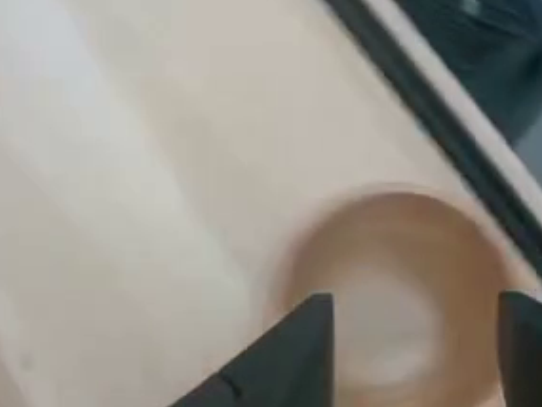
Q: What's the 3D distance the spot at pixel column 126, row 337 to the spot at pixel column 269, row 253? No need to be exact.
A: Approximately 11 cm.
Q: Estimate the distance from the camera to the spot at pixel column 208, row 128. No need to be exact.
A: That's 46 cm.
Q: How far is the spot at pixel column 189, row 366 away from the spot at pixel column 208, row 128? No need to be exact.
A: Estimated: 17 cm.
Q: I'd like the distance from the camera to the spot at pixel column 126, row 337. No need to be exact.
A: Its depth is about 41 cm.
Q: Find the distance between the spot at pixel column 411, row 135 and the spot at pixel column 493, row 156. No need to be exact.
A: Just about 6 cm.
